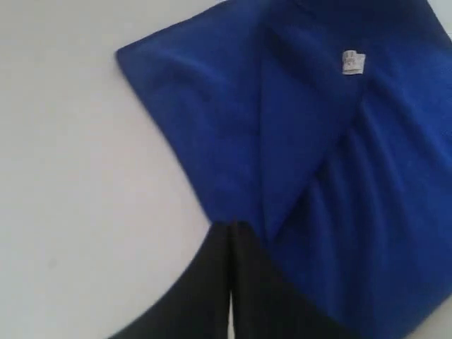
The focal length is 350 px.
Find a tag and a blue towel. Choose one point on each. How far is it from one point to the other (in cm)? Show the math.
Tag: pixel (354, 61), depth ~ 32.5 cm
Blue towel: pixel (333, 160), depth ~ 28.6 cm
Difference across the image ~ 9.6 cm
Depth difference = 32.5 - 28.6 = 3.9 cm
Distance = sqrt(difference across the image**2 + depth difference**2) = sqrt(9.6**2 + 3.9**2) = 10.4 cm
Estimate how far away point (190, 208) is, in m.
0.27
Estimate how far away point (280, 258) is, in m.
0.25
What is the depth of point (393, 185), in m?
0.28
